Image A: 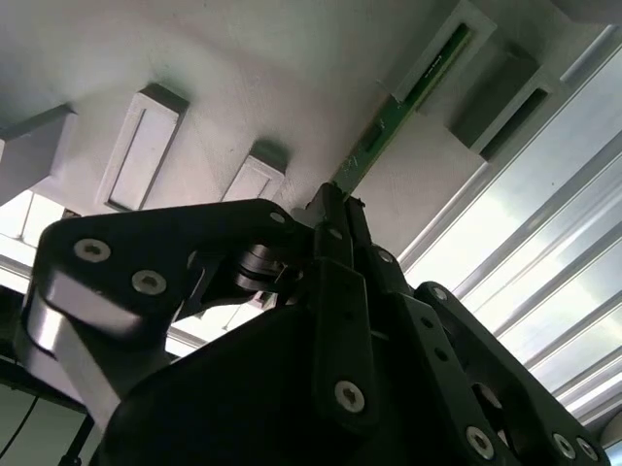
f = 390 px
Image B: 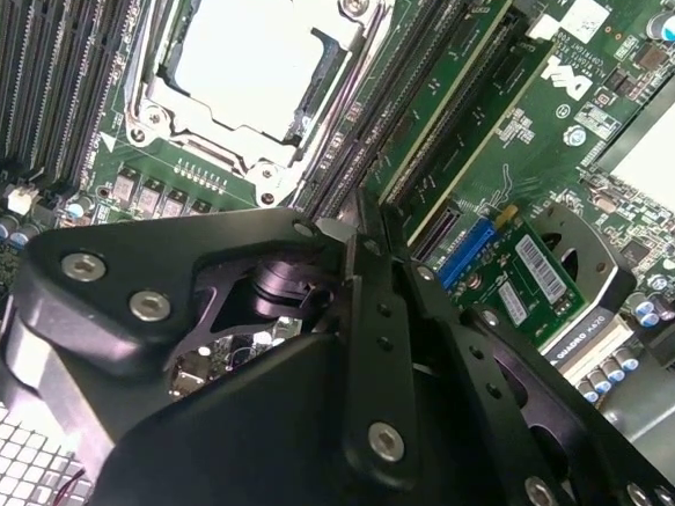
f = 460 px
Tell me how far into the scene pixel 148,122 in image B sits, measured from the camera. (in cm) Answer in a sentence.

From the lens, pixel 148,122 in image B is about 17.2 centimeters away.

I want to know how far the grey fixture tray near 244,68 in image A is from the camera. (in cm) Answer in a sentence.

The distance between the lens and the grey fixture tray near 244,68 in image A is 14.8 centimeters.

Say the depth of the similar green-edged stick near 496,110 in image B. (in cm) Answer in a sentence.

The camera depth at the similar green-edged stick near 496,110 in image B is 14.6 centimeters.

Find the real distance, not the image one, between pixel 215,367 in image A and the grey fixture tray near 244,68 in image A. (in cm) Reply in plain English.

Straight-line distance, pixel 215,367 in image A to the grey fixture tray near 244,68 in image A: 11.9 centimeters.

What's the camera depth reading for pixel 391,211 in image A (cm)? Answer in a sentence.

From where the picture was taken, pixel 391,211 in image A is about 18.2 centimeters away.

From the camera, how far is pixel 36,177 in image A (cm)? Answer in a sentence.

The distance from the camera to pixel 36,177 in image A is 15.8 centimeters.

